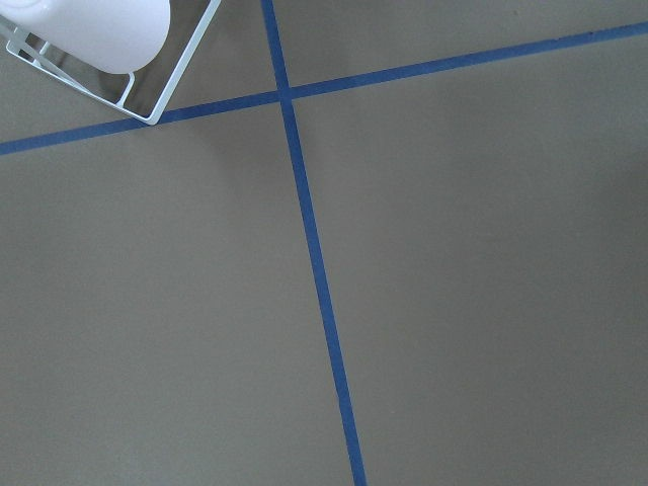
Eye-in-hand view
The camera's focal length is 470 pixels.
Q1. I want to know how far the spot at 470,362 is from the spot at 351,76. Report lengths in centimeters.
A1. 25.8 centimeters.

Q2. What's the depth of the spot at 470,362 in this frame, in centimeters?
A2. 38.9 centimeters.

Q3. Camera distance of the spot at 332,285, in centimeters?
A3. 38.9 centimeters.

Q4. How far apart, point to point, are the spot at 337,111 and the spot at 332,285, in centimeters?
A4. 14.5 centimeters.

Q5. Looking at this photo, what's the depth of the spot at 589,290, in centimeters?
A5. 39.2 centimeters.

